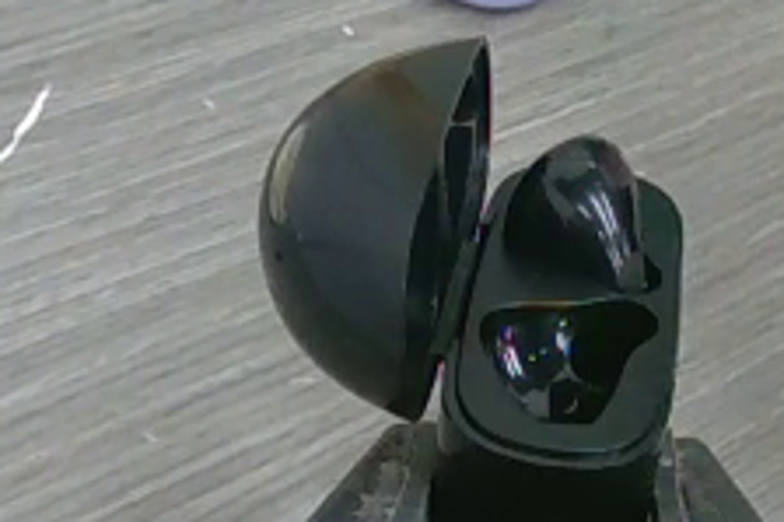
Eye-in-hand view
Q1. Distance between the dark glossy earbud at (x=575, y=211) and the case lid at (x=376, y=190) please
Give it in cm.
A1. 2.4 centimeters

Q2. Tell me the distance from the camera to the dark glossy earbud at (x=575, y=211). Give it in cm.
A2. 13.1 centimeters

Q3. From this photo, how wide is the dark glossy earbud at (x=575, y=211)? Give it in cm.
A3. 1.2 centimeters

